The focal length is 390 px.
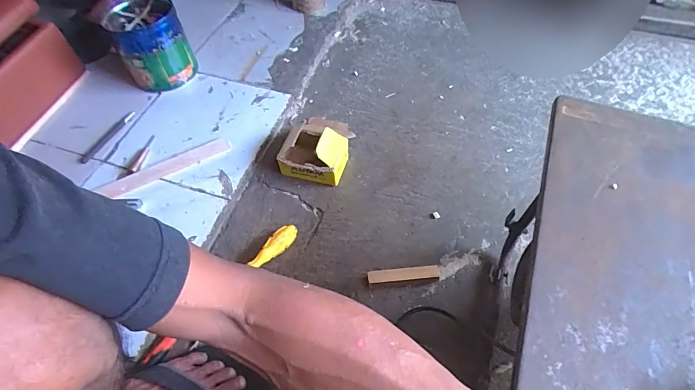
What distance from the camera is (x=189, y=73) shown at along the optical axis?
2.821ft

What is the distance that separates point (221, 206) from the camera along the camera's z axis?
0.71 m

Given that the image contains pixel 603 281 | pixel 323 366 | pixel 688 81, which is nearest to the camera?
pixel 323 366

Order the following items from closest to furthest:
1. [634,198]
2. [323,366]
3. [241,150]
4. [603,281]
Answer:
[323,366], [603,281], [634,198], [241,150]

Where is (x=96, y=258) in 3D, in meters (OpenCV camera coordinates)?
(-0.136, 0.034, 0.210)

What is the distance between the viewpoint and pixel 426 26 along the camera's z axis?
102.0 centimetres

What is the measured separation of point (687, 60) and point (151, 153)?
1203mm

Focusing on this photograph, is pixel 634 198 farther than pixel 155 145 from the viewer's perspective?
No

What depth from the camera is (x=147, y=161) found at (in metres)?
0.77

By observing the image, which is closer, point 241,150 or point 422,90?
point 241,150

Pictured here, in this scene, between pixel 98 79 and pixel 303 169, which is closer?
pixel 303 169

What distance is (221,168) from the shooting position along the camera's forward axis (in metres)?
0.75

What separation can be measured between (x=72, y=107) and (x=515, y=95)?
38.43 inches

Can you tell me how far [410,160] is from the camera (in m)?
0.77

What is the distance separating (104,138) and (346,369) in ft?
2.59

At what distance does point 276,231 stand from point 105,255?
1.502 feet

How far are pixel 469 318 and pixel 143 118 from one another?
2.458 ft

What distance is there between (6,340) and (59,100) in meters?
0.86

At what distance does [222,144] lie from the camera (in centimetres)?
78.0

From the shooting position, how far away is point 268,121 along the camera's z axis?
82.2cm

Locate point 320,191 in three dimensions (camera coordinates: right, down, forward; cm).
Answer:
(-5.1, -0.6, 74.1)

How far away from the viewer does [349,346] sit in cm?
26.7

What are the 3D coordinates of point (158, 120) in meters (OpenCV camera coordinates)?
(-0.400, -0.158, 0.821)
